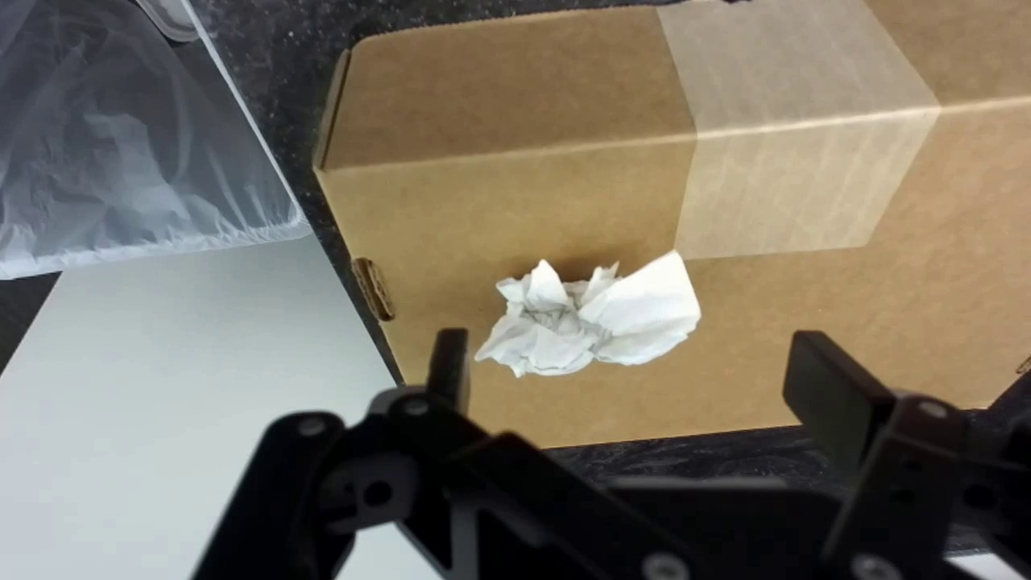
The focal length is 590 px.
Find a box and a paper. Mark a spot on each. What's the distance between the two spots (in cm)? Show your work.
Box: at (785, 138), depth ≈ 18.7 cm
Paper: at (606, 319), depth ≈ 20.5 cm
Offset across the image ≈ 7.9 cm
Depth offset = 20.5 − 18.7 = 1.8 cm
Straight-line distance = √(offset across the image² + depth offset²) = √(7.9² + 1.8²) = 8.1 cm
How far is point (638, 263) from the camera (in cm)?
22.6
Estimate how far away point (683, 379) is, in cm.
29.3
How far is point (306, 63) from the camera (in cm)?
24.5
